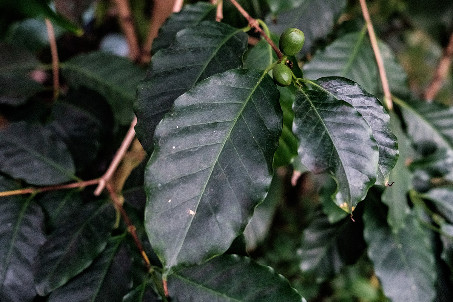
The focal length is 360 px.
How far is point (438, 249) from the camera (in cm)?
31.5
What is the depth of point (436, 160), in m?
0.320
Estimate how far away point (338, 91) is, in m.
0.176
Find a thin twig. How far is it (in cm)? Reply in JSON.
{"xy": [129, 224], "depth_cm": 24.6}
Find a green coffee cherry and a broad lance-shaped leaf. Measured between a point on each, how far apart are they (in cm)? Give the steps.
Green coffee cherry: at (291, 41), depth ≈ 17.7 cm
Broad lance-shaped leaf: at (211, 165), depth ≈ 16.7 cm
Offset across the image ≈ 7.2 cm
Depth offset = 17.7 - 16.7 = 1.0 cm
Total distance = √(offset across the image² + depth offset²) = √(7.2² + 1.0²) = 7.3 cm
